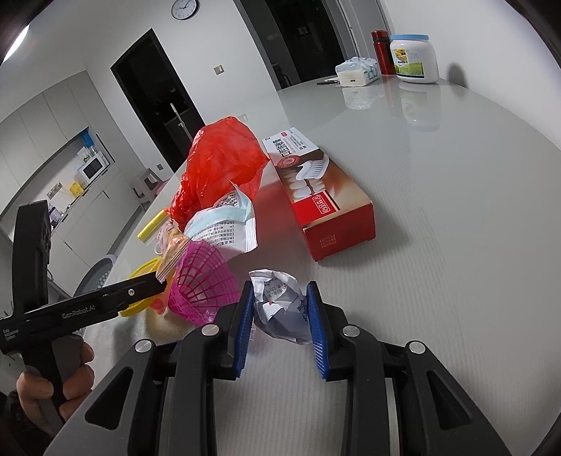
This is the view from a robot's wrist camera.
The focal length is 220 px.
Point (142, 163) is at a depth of 267 cm.
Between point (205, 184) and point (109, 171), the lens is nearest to point (205, 184).
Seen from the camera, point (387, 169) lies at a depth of 22 cm.
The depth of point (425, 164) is 20 cm.
